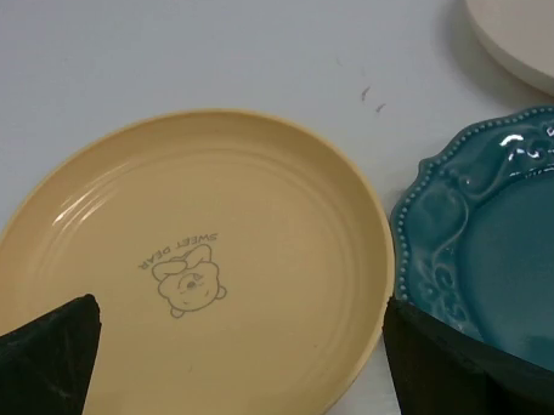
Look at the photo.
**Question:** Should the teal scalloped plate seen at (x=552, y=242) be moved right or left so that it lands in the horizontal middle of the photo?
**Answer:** left

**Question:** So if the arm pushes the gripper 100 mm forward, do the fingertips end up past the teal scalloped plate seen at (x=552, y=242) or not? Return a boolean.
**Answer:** True

